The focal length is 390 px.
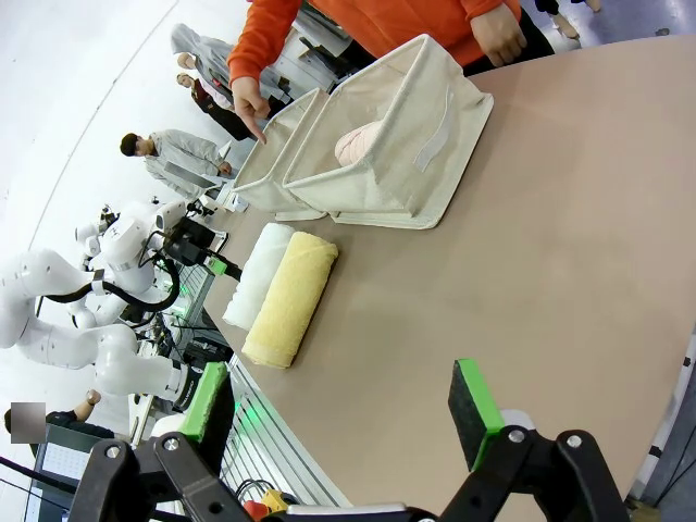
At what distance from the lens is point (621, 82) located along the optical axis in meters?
0.320

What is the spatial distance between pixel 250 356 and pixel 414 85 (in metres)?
0.434

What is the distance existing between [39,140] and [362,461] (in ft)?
18.170

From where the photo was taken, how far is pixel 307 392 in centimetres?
52.7

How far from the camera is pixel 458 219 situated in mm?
445

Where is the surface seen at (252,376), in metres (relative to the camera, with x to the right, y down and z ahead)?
(-0.172, 0.193, 0.675)

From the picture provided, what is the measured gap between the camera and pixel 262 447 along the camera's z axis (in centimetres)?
82.1

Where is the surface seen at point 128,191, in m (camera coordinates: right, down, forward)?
(-2.861, -1.001, 4.537)

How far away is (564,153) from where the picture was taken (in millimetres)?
355

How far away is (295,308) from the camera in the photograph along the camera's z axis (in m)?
0.575

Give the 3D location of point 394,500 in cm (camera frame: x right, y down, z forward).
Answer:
(4.3, 22.2, 33.3)

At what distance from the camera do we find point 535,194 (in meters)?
0.367

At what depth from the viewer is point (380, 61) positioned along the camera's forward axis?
0.540m

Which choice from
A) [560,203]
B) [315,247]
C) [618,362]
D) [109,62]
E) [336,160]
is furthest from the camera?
[109,62]

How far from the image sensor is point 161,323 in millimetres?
2159

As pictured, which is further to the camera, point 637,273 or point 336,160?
point 336,160

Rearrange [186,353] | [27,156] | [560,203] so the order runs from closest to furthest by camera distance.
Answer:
[560,203] → [186,353] → [27,156]

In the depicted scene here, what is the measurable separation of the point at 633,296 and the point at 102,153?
217.01 inches

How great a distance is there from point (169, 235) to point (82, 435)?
0.871m

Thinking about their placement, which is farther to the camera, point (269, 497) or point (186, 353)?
point (186, 353)

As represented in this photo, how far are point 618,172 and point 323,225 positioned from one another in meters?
0.517

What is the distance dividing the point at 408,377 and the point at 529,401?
0.467 ft

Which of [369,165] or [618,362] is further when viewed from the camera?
[369,165]
